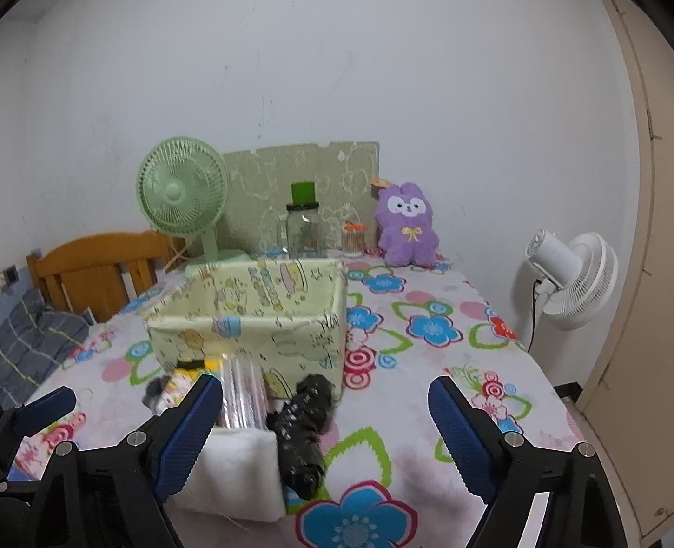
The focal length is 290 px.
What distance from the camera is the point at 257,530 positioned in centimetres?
13.5

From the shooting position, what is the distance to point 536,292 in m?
0.63

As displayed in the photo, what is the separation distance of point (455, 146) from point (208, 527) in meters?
0.85

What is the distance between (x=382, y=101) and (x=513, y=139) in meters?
0.38

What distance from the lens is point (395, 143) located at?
26.21 inches

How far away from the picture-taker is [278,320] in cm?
23.3

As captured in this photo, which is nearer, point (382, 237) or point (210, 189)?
point (210, 189)

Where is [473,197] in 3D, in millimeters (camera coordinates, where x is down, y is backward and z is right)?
(-215, -704, 372)

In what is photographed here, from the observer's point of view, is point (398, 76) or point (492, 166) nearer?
point (398, 76)

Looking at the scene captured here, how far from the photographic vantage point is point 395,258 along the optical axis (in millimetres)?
609

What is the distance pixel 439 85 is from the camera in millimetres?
599

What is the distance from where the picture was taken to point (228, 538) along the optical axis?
12.4cm

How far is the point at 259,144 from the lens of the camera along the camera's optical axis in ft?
2.20

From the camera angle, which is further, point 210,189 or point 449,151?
point 449,151

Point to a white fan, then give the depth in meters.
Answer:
(569,276), 0.564 meters

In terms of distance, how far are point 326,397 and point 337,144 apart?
2.036ft

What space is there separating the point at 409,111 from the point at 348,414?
692 millimetres

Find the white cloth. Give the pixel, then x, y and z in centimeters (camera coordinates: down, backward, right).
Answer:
[239,476], at (12.6, -14.0, -6.1)

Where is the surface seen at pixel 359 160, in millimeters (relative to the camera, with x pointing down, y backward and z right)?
(-287, -685, 58)
